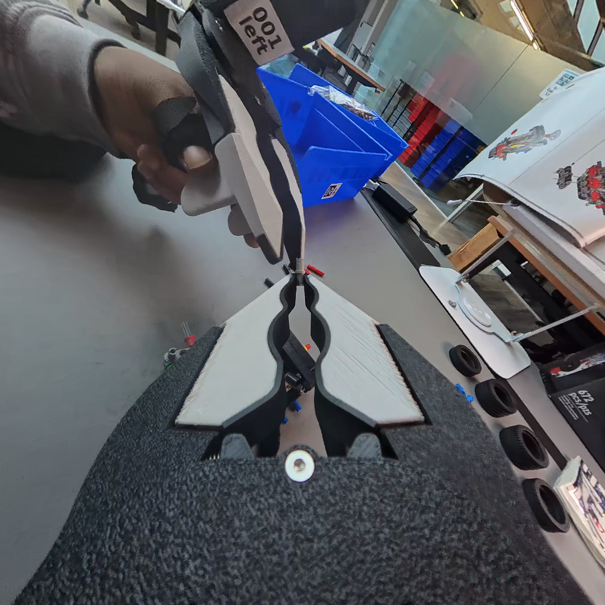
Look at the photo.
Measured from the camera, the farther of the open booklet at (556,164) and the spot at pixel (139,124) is the open booklet at (556,164).
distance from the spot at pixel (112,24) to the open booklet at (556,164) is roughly 365.5 cm
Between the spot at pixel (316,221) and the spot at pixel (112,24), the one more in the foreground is the spot at pixel (316,221).
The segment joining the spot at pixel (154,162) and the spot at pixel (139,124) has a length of 2.7 cm.
